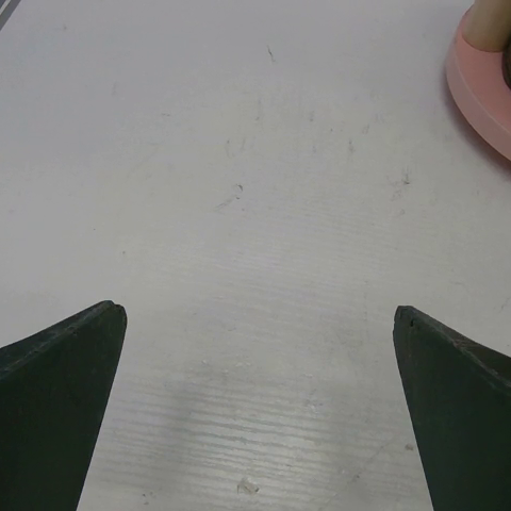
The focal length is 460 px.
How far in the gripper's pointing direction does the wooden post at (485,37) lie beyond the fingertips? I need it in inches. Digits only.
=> 7.7
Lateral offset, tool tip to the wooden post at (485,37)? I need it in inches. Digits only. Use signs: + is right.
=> 5.1
